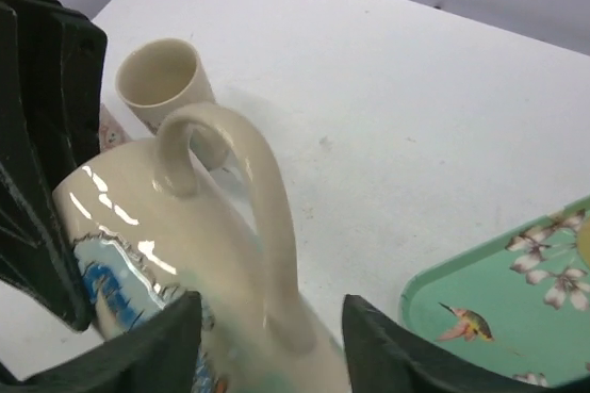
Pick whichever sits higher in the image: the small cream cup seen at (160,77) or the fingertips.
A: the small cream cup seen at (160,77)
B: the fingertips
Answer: A
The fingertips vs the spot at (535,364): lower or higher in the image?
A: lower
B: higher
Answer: B
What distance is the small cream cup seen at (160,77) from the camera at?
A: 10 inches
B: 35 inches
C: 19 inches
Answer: C
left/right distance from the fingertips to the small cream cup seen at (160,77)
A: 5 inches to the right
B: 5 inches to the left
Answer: B
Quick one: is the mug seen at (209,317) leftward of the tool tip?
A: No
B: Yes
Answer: B
